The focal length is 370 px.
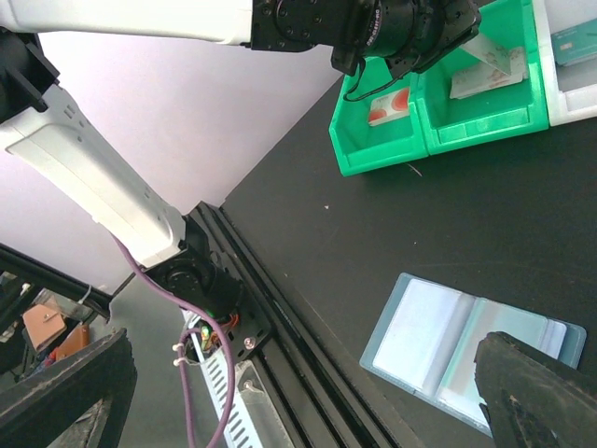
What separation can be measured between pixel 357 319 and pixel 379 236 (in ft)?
0.346

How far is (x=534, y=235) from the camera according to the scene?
1.098ft

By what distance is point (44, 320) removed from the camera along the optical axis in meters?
0.814

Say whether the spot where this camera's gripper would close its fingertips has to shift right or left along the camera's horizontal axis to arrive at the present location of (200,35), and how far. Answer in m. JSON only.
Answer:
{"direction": "left", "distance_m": 0.075}

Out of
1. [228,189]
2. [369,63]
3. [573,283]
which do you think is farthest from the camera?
[228,189]

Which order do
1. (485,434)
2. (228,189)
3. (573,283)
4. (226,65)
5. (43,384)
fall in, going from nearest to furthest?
1. (43,384)
2. (485,434)
3. (573,283)
4. (226,65)
5. (228,189)

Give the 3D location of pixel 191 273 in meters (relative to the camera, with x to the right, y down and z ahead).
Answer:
(-0.119, 0.057, 0.423)

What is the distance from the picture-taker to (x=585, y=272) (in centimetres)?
29.4

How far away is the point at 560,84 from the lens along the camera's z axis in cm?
40.5

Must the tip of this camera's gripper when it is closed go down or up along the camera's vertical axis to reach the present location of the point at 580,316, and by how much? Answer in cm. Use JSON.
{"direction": "down", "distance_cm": 3.8}

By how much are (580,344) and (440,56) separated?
286mm

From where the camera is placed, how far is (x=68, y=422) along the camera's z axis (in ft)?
0.231

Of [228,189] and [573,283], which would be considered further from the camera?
[228,189]

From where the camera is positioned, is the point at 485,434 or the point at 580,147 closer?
the point at 485,434

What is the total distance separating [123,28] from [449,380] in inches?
14.82

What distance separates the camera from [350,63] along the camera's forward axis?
32.6cm

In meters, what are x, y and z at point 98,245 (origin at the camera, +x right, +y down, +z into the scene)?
(-0.392, 0.041, 0.725)

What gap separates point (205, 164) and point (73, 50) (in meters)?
0.289

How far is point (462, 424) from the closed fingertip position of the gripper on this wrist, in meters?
0.263

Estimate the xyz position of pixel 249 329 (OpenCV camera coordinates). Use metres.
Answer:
(-0.058, 0.134, 0.471)

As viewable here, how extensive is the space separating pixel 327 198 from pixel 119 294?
508 millimetres

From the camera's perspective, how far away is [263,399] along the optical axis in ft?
1.331

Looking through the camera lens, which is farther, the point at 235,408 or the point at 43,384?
the point at 235,408

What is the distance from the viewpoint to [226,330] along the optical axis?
48.9 centimetres

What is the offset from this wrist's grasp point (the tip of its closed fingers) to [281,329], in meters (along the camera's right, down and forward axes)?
(-0.019, 0.095, 0.353)

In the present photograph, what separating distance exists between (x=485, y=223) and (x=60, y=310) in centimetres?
87.2

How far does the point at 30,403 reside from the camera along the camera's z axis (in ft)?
0.198
